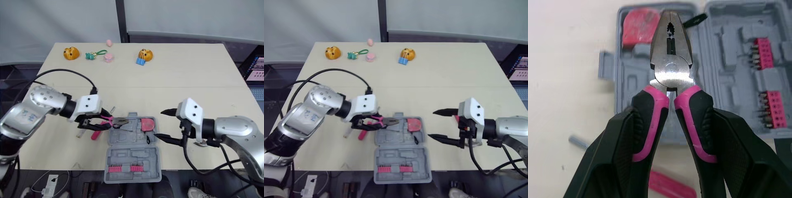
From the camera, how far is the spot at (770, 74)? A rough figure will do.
21 cm
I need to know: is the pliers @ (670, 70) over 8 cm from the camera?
yes
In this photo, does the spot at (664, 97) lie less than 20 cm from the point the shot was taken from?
yes
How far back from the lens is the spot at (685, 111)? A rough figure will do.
9 cm
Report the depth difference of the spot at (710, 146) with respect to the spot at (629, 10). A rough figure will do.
-17 cm
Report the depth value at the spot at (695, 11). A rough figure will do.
24 cm
